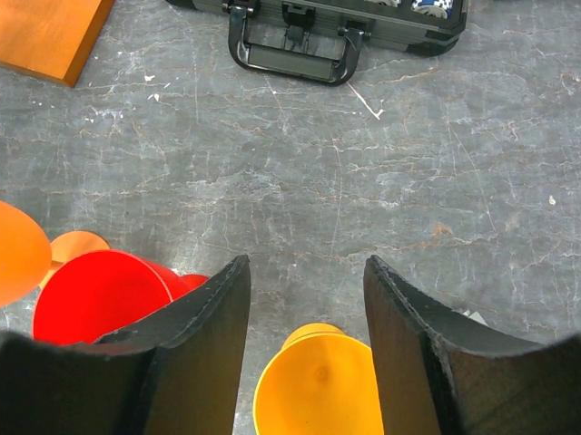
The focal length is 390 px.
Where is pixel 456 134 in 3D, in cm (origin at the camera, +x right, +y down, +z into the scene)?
(17.8, -8.9, 41.2)

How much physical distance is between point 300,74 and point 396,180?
5.91 inches

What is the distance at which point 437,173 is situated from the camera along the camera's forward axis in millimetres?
404

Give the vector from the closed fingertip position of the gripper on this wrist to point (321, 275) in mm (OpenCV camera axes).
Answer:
(25, 41, 237)

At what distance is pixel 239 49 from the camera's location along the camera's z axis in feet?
1.37

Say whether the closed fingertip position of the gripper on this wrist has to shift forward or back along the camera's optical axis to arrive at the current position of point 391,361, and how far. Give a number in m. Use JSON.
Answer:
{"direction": "back", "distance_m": 0.052}

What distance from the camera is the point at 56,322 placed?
9.34 inches

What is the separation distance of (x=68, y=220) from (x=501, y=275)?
44.0cm

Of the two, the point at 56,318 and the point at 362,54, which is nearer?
the point at 56,318

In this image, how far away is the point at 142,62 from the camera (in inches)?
17.37

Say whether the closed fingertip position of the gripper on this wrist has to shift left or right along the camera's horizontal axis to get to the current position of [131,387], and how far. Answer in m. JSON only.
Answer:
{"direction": "left", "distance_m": 0.027}

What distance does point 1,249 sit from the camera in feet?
0.80

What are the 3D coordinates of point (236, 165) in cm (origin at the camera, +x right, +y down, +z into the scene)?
(-5.5, -5.4, 41.3)

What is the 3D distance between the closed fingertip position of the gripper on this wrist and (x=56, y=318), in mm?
174

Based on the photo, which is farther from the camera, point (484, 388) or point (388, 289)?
point (388, 289)

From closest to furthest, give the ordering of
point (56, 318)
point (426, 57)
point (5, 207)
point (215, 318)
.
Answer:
1. point (215, 318)
2. point (56, 318)
3. point (5, 207)
4. point (426, 57)

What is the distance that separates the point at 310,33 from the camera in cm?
42.6

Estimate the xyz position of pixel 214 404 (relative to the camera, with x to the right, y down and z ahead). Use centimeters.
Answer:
(-1.8, 4.4, 9.3)

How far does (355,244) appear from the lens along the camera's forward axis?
392 millimetres

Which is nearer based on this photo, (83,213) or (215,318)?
(215,318)

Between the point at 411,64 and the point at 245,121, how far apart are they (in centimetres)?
19.5

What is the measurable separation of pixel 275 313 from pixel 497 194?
0.26m

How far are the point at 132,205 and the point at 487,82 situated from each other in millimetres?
404

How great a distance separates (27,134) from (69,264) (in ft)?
0.90

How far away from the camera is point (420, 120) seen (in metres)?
0.42

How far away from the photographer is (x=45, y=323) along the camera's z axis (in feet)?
0.76

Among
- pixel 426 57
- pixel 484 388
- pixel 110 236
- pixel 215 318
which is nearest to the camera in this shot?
pixel 484 388
